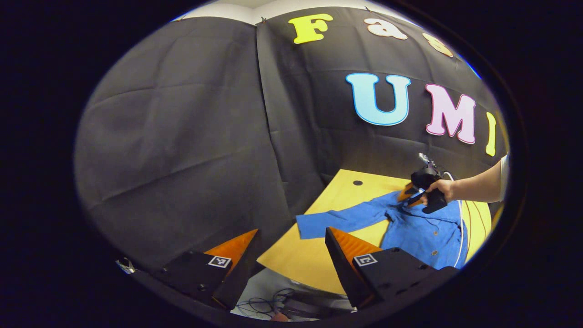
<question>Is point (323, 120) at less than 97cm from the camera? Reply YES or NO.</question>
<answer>YES</answer>
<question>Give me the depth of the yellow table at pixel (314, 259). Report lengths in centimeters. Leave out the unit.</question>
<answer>34.4</answer>
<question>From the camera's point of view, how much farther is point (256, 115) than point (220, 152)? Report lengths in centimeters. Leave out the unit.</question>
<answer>10.0</answer>
